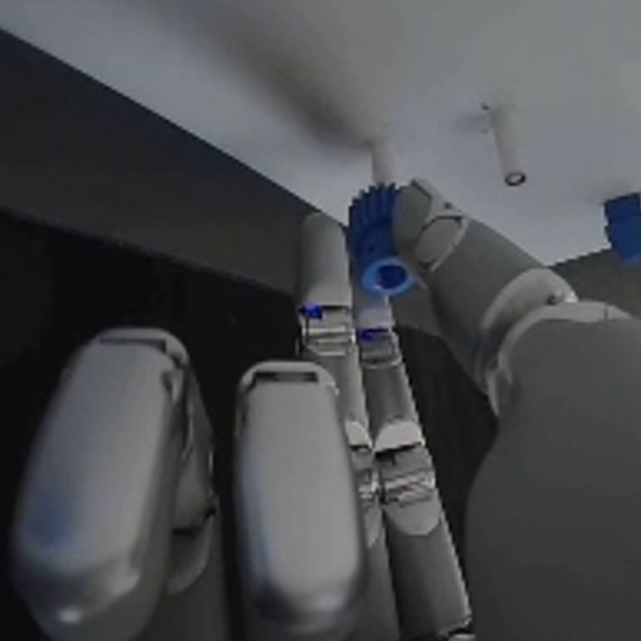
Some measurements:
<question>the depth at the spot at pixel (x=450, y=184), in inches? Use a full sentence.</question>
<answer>From the viewpoint of this photo, the spot at pixel (x=450, y=184) is 6.6 inches away.</answer>
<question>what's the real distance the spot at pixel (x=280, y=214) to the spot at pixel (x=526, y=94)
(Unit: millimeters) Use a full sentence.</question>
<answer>The distance separating the spot at pixel (x=280, y=214) and the spot at pixel (x=526, y=94) is roughly 96 millimeters.</answer>
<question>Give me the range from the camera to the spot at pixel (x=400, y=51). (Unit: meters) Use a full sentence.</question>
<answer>Measured from the camera, the spot at pixel (x=400, y=51) is 0.112 meters away.</answer>
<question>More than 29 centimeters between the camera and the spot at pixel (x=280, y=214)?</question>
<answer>no</answer>
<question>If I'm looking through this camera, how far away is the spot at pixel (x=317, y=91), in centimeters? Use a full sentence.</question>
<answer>From the viewpoint of this photo, the spot at pixel (x=317, y=91) is 12.4 centimeters away.</answer>
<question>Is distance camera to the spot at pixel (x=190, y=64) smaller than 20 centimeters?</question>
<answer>yes</answer>
